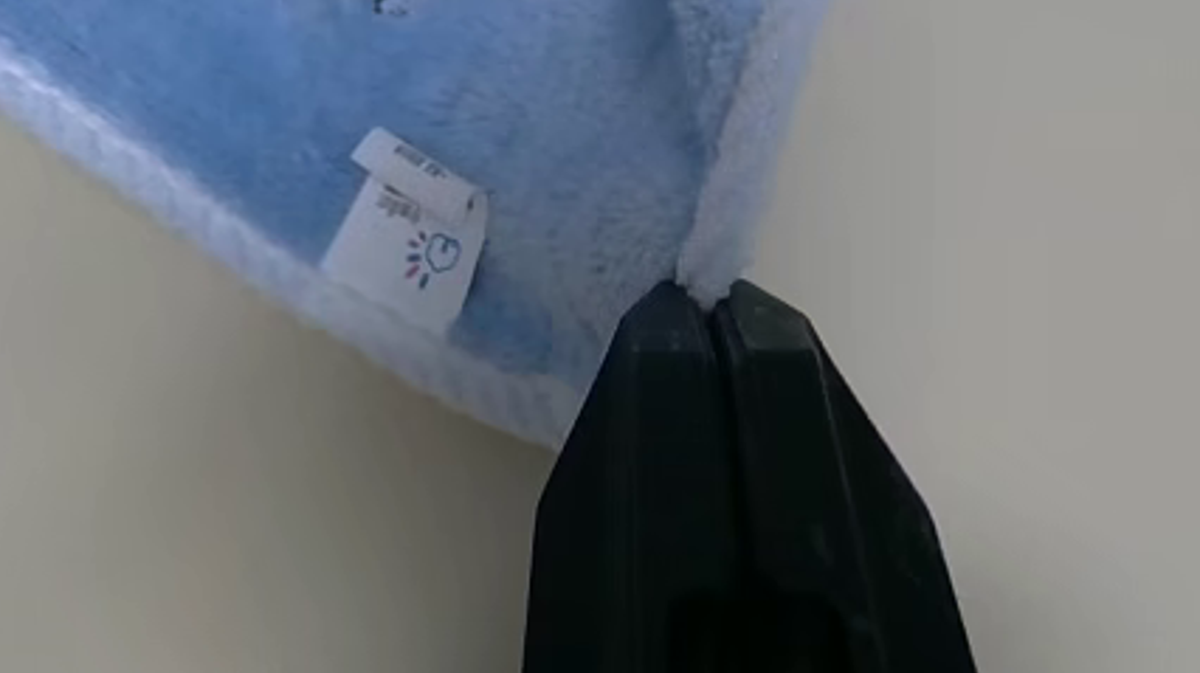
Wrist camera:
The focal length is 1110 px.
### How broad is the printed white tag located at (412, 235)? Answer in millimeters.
20 mm.

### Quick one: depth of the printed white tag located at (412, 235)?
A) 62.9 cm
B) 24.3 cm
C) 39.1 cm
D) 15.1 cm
D)

